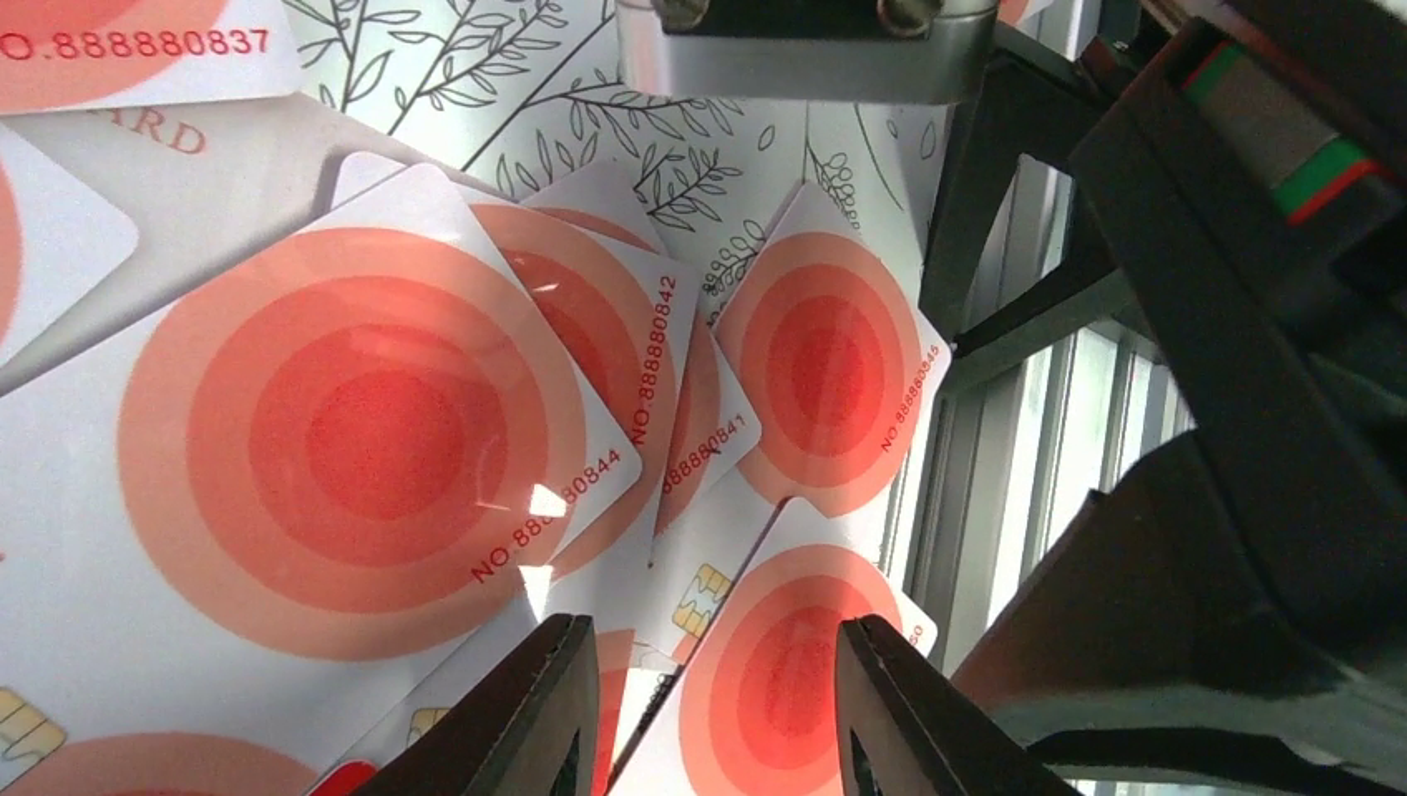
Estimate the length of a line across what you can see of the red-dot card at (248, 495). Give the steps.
Physical size ≈ 5.5 cm
Edge pixels: (149, 319), (375, 719)
Apparent size = √((375 − 149)² + (719 − 319)²) = 459 px
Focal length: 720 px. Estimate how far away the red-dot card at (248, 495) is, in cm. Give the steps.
Distance from the camera = focal length × physical size / apparent size = 720 × 5.5 / 459 = 8.6 cm
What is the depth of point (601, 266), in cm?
10.8
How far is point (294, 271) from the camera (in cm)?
8.5
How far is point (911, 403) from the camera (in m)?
0.151
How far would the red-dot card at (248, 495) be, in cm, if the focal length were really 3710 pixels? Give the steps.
Distance from the camera = focal length × physical size / apparent size = 3710 × 5.5 / 459 = 44.5 cm
